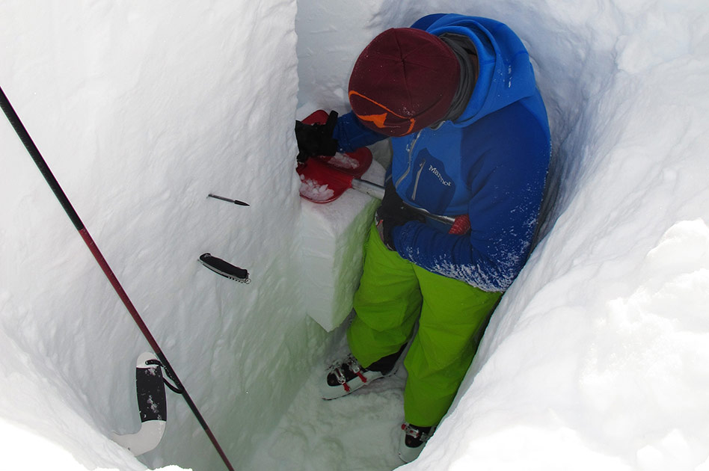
Could you tell me the width of the blue jacket at pixel 473,164?
0.56 meters.
What's the span of the ski boot at pixel 357,374 along its longest direction?
0.34 meters.
Give an estimate of the distance between the snow block at pixel 336,250 and the blue jacket at pixel 473,164.
0.58 meters.
